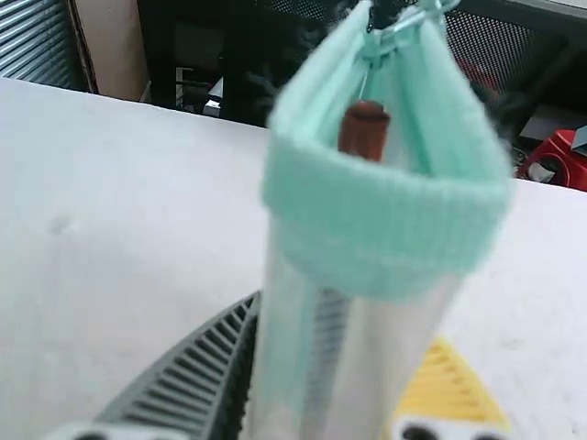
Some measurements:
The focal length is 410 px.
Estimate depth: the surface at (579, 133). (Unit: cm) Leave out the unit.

152.2

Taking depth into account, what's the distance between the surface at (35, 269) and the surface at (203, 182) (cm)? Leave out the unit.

15.7

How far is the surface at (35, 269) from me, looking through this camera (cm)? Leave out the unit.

28.5

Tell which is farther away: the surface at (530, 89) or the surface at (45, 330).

surface at (530, 89)

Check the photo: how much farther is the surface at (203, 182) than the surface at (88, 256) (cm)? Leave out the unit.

8.8

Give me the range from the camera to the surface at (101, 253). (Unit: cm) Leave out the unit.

30.7

